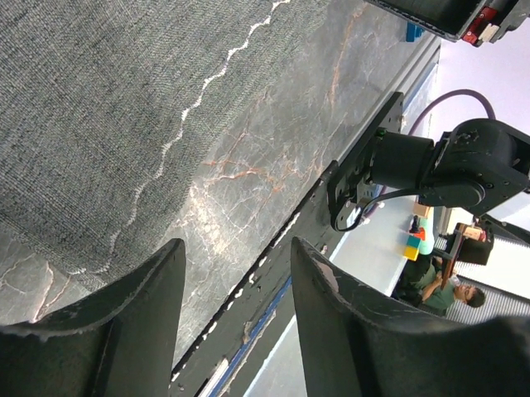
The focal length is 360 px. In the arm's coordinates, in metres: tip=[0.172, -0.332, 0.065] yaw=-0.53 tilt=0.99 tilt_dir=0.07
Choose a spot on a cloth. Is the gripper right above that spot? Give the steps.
Cloth: at (63, 102)
Going straight down, the gripper lands at: (149, 210)
Gap right in the picture ≈ -0.037 m
Gap up in the picture ≈ 0.057 m
Picture right, in the arm's axes = (cos(yaw), sin(yaw)) = (cos(-0.53), sin(-0.53)) = (0.863, -0.506)
Picture up, in the arm's axes = (-sin(yaw), cos(yaw)) = (0.506, 0.863)
Move = gap right · picture right + gap up · picture up = -0.037 · (0.863, -0.506) + 0.057 · (0.506, 0.863) = (-0.003, 0.068) m
New position = tip + move = (0.172, -0.332) + (-0.003, 0.068) = (0.169, -0.264) m
Distance to move = √((-0.003)² + 0.068²) = 0.068 m
Lined up (within 0.02 m)? 0.068 ≥ 0.02, so no
